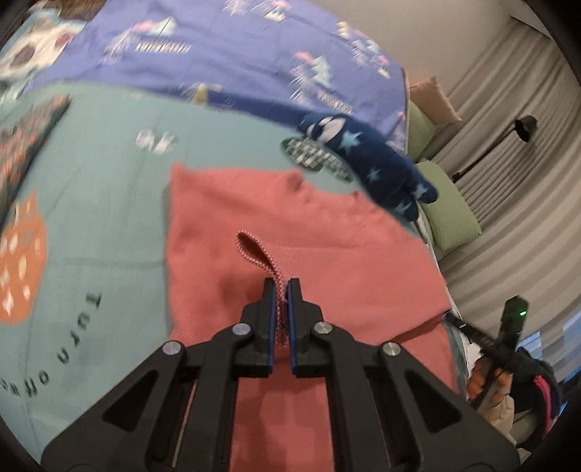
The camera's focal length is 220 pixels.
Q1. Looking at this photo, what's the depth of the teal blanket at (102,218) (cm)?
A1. about 13.1 cm

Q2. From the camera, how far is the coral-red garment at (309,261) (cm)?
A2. about 18.4 cm

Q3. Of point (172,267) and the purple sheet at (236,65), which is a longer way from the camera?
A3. the purple sheet at (236,65)

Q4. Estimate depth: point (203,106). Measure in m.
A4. about 0.286 m

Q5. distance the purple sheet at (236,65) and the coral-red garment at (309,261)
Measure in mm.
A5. about 574 mm

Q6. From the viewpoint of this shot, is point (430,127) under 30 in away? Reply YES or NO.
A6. NO

